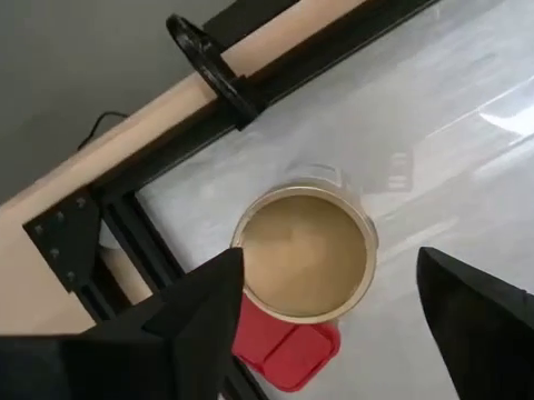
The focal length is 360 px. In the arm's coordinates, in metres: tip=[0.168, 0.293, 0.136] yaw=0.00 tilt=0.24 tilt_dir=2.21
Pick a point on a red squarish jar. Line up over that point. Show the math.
Red squarish jar: pixel (285, 340)
Where the gripper would land: (340, 236)
Error right in the picture ≈ -0.030 m
Error up in the picture ≈ -0.065 m
Picture right, in the arm's axes = (cos(yaw), sin(yaw)) = (cos(0.00), sin(0.00)) = (1.000, 0.000)
Picture up, in the arm's axes = (-sin(yaw), cos(yaw)) = (0.000, 1.000)
Move = error right × picture right + error up × picture up = -0.030 × (1.000, 0.000) + (-0.065) × (0.000, 1.000) = (-0.030, -0.065) m
New position = tip + move = (0.168, 0.293) + (-0.030, -0.065) = (0.138, 0.228) m
Distance to move = √((-0.030)² + (-0.065)²) = 0.072 m
Lined up already (within 0.02 m)? 0.072 ≥ 0.02, so no
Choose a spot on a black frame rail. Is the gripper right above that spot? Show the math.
Black frame rail: pixel (179, 140)
Where the gripper would land: (340, 236)
Error right in the picture ≈ -0.113 m
Error up in the picture ≈ 0.041 m
Picture right, in the arm's axes = (cos(yaw), sin(yaw)) = (cos(0.00), sin(0.00)) = (1.000, 0.000)
Picture up, in the arm's axes = (-sin(yaw), cos(yaw)) = (0.000, 1.000)
Move = error right × picture right + error up × picture up = -0.113 × (1.000, 0.000) + 0.041 × (0.000, 1.000) = (-0.113, 0.041) m
New position = tip + move = (0.168, 0.293) + (-0.113, 0.041) = (0.055, 0.334) m
Distance to move = √((-0.113)² + 0.041²) = 0.120 m
Lined up (within 0.02 m)? 0.120 ≥ 0.02, so no
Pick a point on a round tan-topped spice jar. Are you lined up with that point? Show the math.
Round tan-topped spice jar: pixel (305, 258)
Where the gripper would land: (340, 236)
Error right in the picture ≈ -0.014 m
Error up in the picture ≈ -0.010 m
Picture right, in the arm's axes = (cos(yaw), sin(yaw)) = (cos(0.00), sin(0.00)) = (1.000, 0.000)
Picture up, in the arm's axes = (-sin(yaw), cos(yaw)) = (0.000, 1.000)
Move = error right × picture right + error up × picture up = -0.014 × (1.000, 0.000) + (-0.010) × (0.000, 1.000) = (-0.014, -0.010) m
New position = tip + move = (0.168, 0.293) + (-0.014, -0.010) = (0.154, 0.283) m
Distance to move = √((-0.014)² + (-0.010)²) = 0.017 m
Lined up (within 0.02 m)? 0.017 < 0.02, so yes
